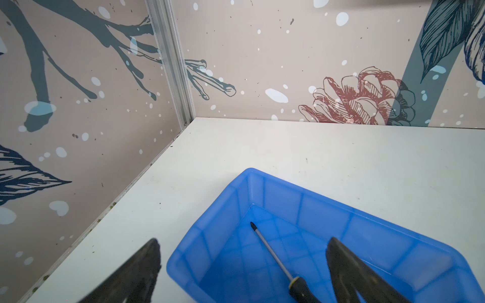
Right now, the slim black-and-yellow-handled screwdriver at (300, 293) is 103 millimetres from the gripper tips.
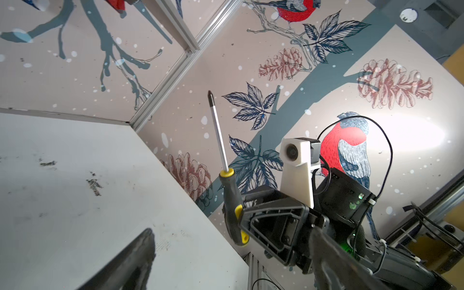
Right now, the slim black-and-yellow-handled screwdriver at (232, 195) is 70 millimetres from the gripper tips.
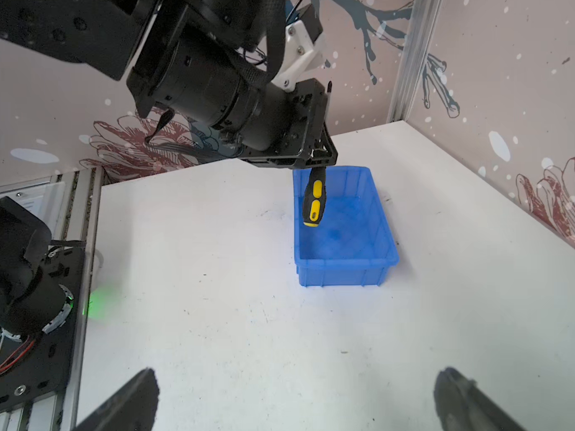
Right now, the slim black-and-yellow-handled screwdriver at (314, 199) is 237 millimetres from the gripper tips.
